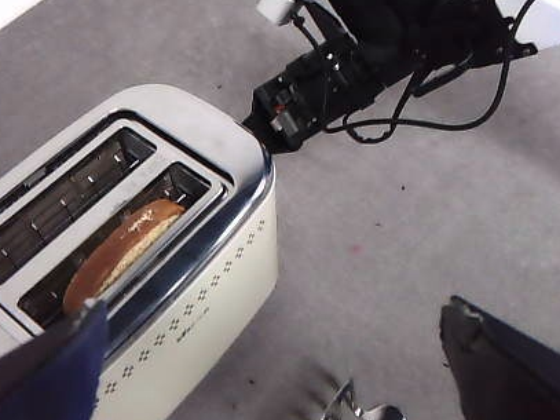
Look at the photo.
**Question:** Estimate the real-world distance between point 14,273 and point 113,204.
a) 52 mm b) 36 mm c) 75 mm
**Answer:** c

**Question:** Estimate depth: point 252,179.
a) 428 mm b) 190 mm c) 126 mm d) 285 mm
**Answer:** a

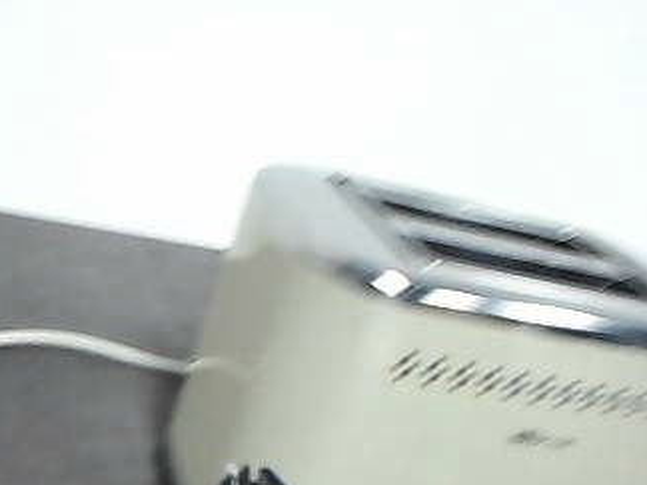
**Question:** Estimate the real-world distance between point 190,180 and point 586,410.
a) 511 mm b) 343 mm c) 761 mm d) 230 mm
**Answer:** a

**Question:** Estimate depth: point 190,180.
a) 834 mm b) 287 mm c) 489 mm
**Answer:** a

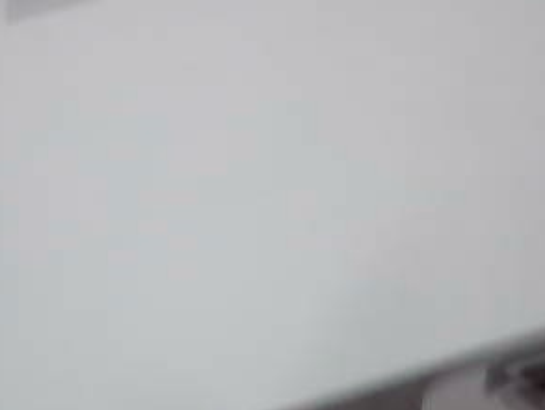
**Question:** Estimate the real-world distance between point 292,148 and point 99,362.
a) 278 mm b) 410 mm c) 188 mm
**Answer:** a

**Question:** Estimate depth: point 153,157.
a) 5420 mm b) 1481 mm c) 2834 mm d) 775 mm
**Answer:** d

